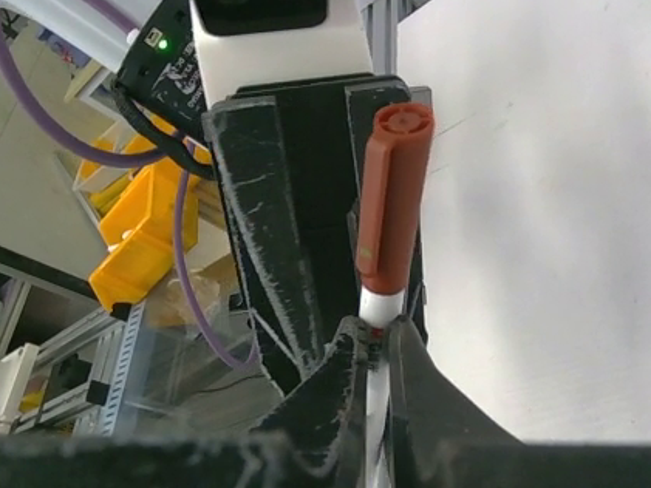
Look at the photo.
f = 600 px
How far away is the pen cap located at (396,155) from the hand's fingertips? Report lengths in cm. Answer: Roughly 5.9 centimetres.
